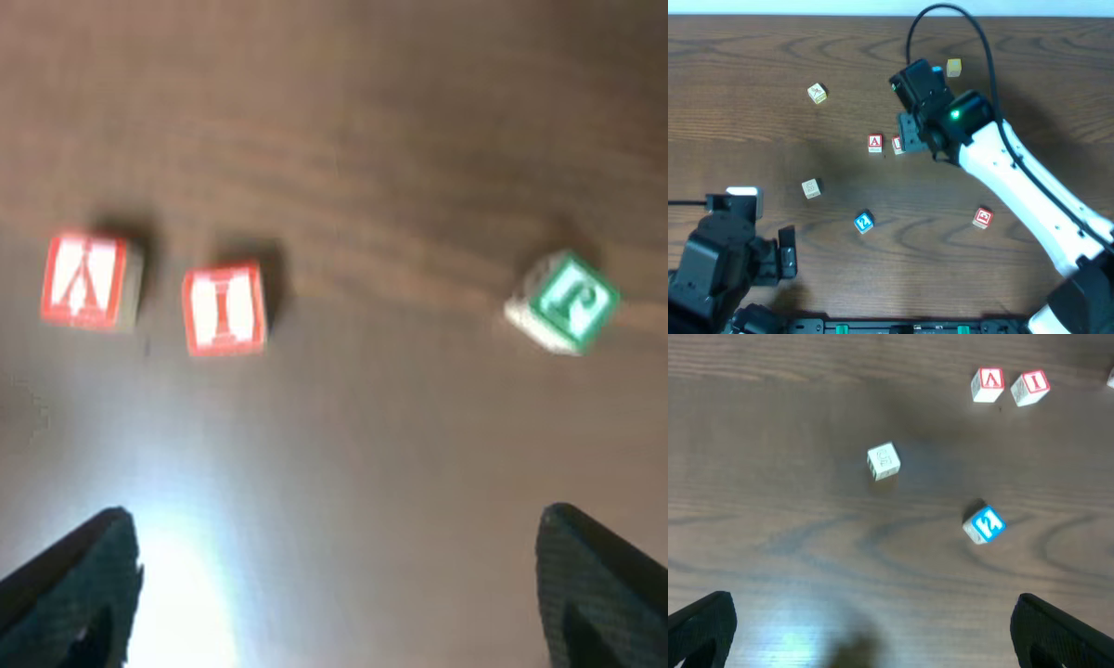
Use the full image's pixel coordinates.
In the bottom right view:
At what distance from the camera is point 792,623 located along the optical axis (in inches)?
12.73

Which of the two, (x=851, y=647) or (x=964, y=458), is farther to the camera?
(x=964, y=458)

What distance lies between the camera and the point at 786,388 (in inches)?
15.10

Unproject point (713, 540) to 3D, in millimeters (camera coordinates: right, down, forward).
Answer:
(-204, 46, 333)

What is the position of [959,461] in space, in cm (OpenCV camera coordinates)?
(8.5, -5.0, 38.6)

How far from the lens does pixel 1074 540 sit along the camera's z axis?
380 millimetres

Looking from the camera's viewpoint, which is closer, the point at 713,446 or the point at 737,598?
the point at 737,598

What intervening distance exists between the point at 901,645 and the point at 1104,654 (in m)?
0.30

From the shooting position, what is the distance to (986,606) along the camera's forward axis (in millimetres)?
351

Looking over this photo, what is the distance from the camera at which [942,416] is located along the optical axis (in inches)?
15.64

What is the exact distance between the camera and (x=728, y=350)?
38.7 centimetres

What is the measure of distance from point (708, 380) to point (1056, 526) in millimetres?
477

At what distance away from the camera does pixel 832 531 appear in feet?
1.15

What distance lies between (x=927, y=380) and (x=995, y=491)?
0.17 m

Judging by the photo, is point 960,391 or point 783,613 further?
point 960,391

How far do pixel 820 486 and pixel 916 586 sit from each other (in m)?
0.16

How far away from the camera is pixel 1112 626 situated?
0.36 m
